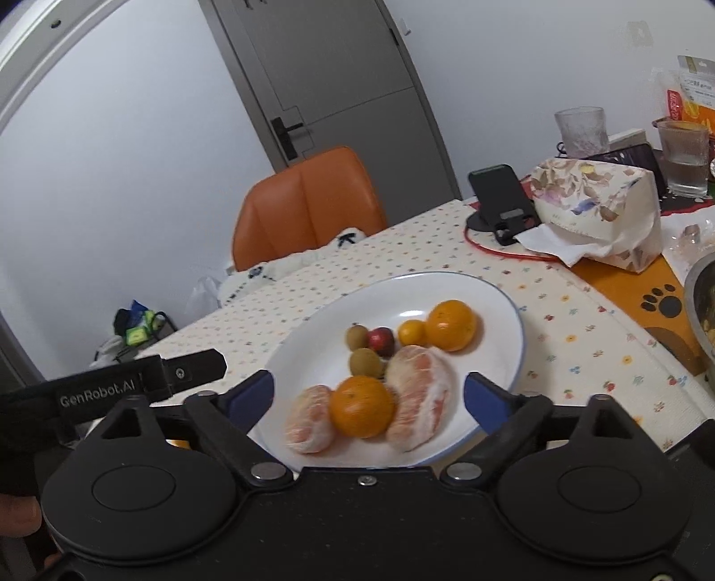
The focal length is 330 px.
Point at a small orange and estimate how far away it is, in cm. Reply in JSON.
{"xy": [361, 406], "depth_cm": 19.7}
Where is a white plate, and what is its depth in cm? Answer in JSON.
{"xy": [313, 355], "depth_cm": 29.7}
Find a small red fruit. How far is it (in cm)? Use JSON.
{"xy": [380, 339], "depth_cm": 26.8}
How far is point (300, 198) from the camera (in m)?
0.862
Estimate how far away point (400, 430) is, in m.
0.192
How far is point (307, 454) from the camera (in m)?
0.198
